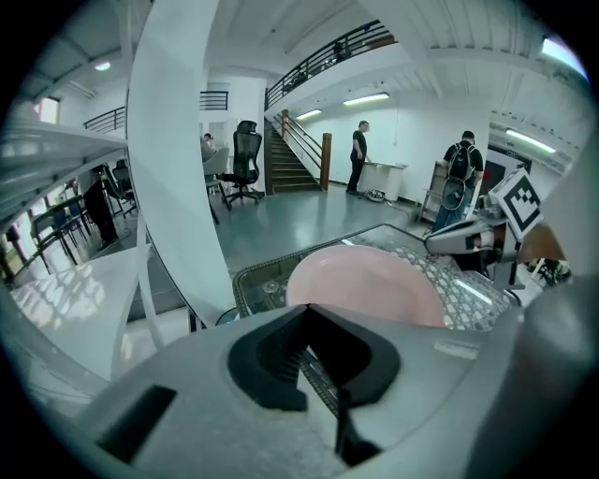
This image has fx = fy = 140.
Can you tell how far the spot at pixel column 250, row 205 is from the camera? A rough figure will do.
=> approximately 1.9 m
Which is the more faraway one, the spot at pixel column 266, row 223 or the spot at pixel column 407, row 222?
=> the spot at pixel column 407, row 222
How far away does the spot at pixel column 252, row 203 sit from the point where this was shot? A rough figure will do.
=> approximately 2.0 m
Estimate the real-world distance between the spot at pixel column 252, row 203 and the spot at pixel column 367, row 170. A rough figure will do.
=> approximately 2.6 m
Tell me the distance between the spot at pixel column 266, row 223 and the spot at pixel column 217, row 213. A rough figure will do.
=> approximately 0.7 m
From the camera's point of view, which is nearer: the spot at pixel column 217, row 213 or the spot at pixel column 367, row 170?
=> the spot at pixel column 217, row 213
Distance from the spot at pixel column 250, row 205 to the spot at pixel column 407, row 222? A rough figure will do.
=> approximately 2.6 m
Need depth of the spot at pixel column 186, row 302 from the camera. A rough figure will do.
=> approximately 0.5 m
